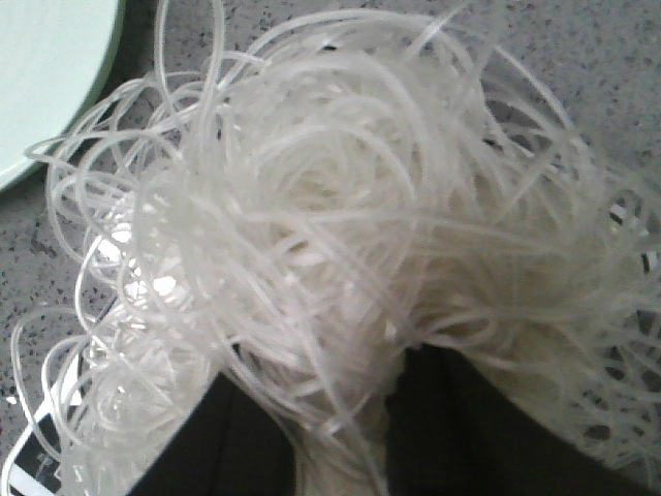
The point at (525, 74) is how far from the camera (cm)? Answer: Depth: 18.7 cm.
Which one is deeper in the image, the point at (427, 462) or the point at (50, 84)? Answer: The point at (50, 84) is further.
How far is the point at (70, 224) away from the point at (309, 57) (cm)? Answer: 12.8 cm
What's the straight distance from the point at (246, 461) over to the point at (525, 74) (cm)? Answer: Somewhere around 16.9 cm.
